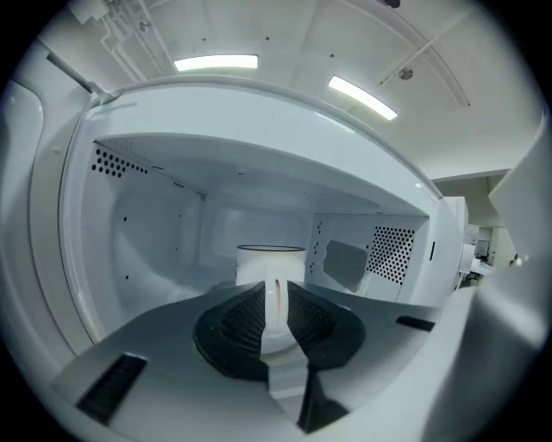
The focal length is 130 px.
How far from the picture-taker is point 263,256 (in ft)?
0.358

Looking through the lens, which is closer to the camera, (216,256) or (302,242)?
(216,256)

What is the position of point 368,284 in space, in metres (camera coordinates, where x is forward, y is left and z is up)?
(0.152, -0.134, -0.094)

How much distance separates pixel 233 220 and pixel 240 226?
2.2 cm

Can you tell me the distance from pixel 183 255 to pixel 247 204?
0.178 metres

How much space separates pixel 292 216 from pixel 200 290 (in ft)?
0.852

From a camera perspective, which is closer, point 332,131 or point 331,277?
point 332,131

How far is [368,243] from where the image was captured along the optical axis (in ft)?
0.554

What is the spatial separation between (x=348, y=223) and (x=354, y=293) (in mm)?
121

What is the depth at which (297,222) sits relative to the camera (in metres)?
0.338

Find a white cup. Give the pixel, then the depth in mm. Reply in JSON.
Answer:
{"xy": [271, 262], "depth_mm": 107}

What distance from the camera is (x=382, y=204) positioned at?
0.328ft

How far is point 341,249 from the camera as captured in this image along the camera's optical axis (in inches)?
9.01

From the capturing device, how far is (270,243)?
1.073ft

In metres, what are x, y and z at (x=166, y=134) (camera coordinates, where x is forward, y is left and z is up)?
(0.042, 0.049, 0.038)

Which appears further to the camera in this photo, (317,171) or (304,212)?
(304,212)

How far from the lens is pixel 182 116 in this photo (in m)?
0.041

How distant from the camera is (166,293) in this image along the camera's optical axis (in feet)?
0.471
